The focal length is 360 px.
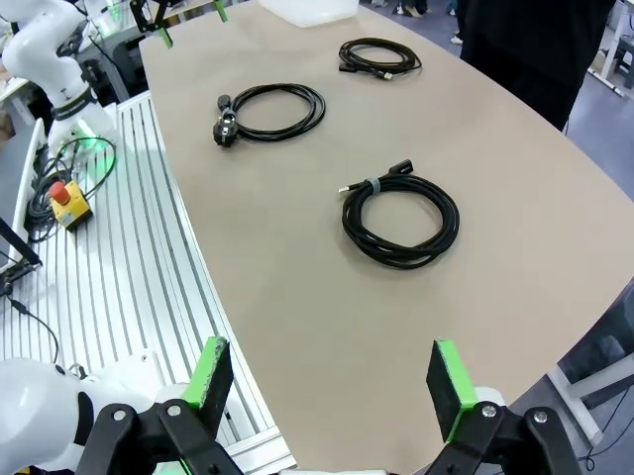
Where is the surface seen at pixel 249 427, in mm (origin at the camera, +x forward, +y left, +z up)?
(436, 93, -246)

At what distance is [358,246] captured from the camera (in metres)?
0.39

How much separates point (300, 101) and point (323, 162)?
16.1 cm

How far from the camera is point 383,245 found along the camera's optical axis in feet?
1.24

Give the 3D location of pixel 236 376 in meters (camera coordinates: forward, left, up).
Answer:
(0.477, 0.116, -0.186)

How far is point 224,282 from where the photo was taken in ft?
1.29

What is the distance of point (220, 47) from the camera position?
743mm

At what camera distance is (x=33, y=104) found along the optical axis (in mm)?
1771

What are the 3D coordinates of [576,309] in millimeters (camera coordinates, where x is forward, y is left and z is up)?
(333, -299, -74)

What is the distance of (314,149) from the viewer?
0.50 metres

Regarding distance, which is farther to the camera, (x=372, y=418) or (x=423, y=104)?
(x=423, y=104)

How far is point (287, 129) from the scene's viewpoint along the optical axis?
1.691 ft

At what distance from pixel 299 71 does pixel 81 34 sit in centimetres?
159.9

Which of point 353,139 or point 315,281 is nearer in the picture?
point 315,281

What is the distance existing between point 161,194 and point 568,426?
57.59 inches

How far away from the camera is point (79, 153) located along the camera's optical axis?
774mm

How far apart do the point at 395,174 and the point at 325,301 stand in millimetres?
188

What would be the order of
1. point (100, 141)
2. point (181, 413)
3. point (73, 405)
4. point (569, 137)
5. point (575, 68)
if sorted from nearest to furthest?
1. point (181, 413)
2. point (73, 405)
3. point (575, 68)
4. point (100, 141)
5. point (569, 137)

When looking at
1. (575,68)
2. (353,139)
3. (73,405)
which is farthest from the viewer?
(575,68)

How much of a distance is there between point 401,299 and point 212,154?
1.143ft

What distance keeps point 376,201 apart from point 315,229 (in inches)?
3.36

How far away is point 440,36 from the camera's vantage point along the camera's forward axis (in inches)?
102.46
